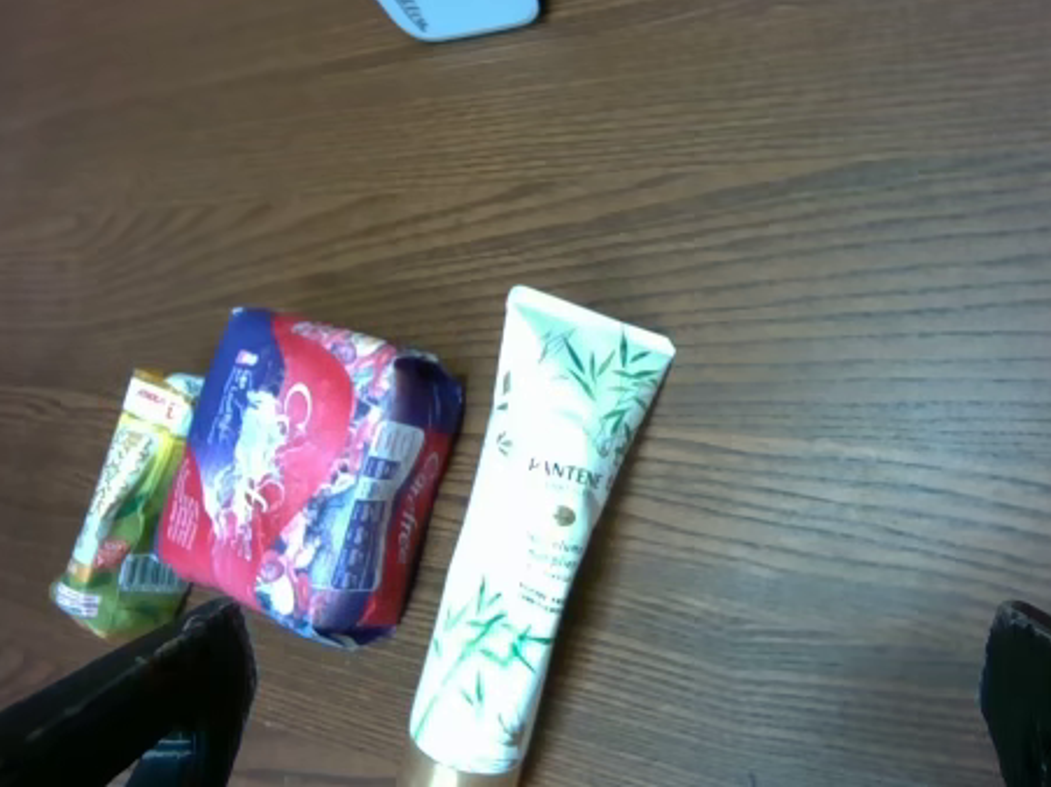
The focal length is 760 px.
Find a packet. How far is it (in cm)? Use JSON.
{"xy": [120, 590], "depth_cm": 37.8}
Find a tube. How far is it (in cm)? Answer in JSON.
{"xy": [581, 369], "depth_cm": 30.4}
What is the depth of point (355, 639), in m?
0.33
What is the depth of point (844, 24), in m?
0.34
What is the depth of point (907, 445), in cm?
29.0
